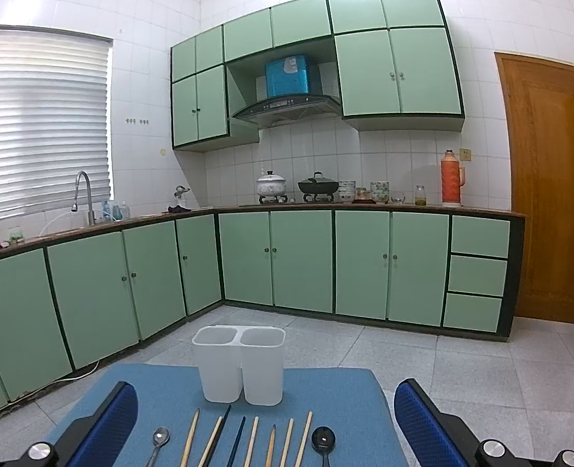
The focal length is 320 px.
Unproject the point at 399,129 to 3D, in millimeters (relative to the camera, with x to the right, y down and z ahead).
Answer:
(854, -818, 2267)

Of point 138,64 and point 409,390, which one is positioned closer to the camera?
point 409,390

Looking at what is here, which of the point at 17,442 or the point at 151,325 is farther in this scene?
the point at 151,325

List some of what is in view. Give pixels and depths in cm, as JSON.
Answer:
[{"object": "black spoon", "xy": [324, 460], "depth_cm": 34.9}, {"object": "white two-compartment holder", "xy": [238, 365], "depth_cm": 48.6}, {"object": "metal spoon", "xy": [152, 463], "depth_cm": 33.4}]

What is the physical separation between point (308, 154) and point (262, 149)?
1.476ft

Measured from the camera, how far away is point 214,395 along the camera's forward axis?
49.4 centimetres

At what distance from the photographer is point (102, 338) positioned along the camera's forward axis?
4.911ft

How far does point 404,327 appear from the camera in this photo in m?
1.896

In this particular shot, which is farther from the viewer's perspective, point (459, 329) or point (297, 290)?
point (297, 290)

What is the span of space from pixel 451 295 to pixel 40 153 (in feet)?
9.082

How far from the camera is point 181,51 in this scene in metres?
2.532

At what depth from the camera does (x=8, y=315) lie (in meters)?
1.023

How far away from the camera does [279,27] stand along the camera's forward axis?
82.20 inches

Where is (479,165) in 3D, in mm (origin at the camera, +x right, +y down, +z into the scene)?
(1412, -562, 2027)

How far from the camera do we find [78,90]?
182.8cm

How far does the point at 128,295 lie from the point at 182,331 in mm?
512

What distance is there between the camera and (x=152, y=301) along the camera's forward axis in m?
1.842

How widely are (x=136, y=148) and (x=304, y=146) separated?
138.9 centimetres
